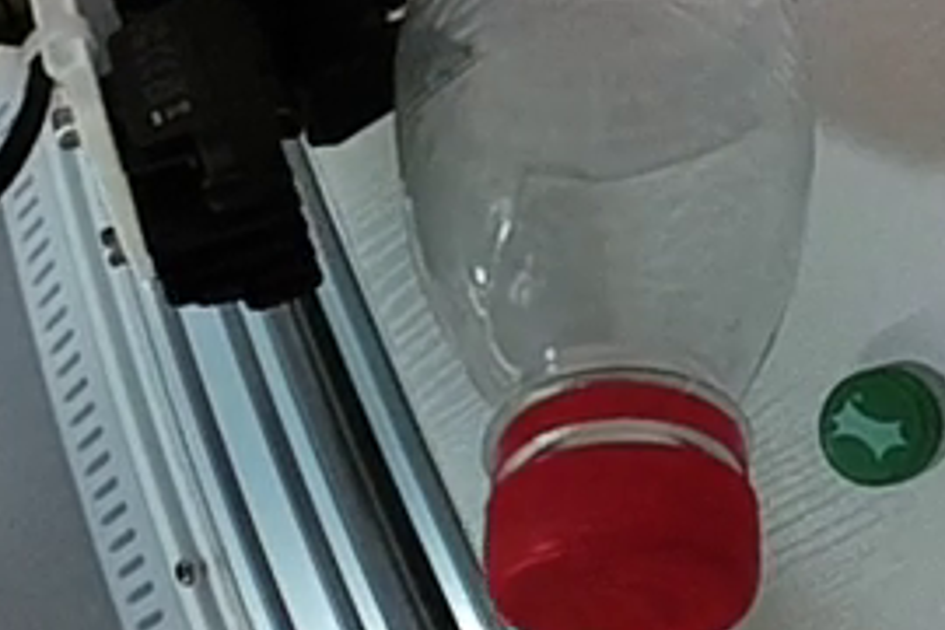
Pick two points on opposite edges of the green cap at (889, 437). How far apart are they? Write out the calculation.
Actual size ≈ 2.9 cm
Endpoints: (889, 365), (889, 484)
Apparent size = 484 - 365 = 119 px
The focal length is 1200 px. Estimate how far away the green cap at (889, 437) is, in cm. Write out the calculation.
Depth = focal length * actual size / apparent size = 1200 * 2.9 / 119 = 29.2 cm
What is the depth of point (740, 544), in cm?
12.4
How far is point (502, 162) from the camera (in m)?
0.162
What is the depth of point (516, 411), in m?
0.140
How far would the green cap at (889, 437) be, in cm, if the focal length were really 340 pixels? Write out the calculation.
Depth = focal length * actual size / apparent size = 340 * 2.9 / 119 = 8.3 cm
